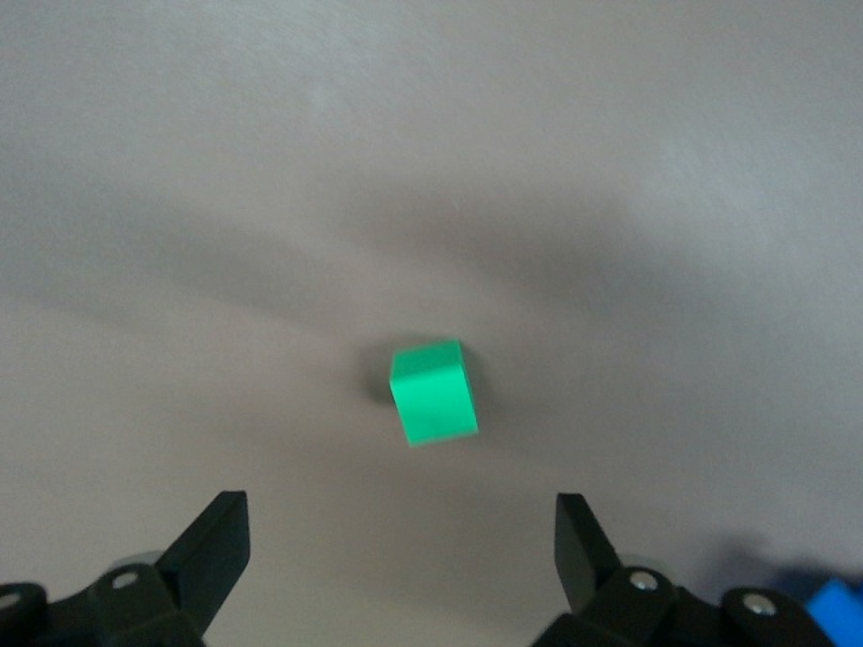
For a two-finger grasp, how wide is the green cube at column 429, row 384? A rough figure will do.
Probably around 3 cm.
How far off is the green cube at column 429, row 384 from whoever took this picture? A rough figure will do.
It's about 23 cm away.
